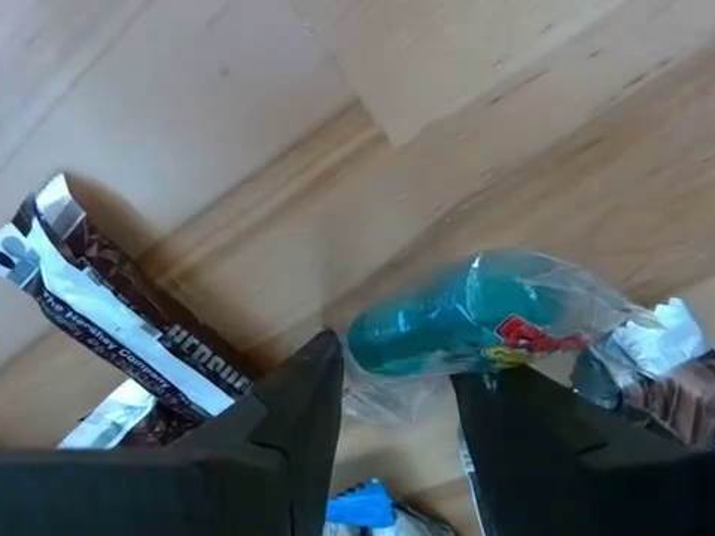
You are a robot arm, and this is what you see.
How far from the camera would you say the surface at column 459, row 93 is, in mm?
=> approx. 72 millimeters
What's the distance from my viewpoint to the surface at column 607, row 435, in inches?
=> approx. 2.4 inches
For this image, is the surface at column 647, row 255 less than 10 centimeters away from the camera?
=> yes
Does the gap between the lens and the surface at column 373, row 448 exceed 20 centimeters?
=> no
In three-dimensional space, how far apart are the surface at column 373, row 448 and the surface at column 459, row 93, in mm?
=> approx. 89 millimeters
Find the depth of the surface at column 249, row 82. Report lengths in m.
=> approx. 0.075 meters
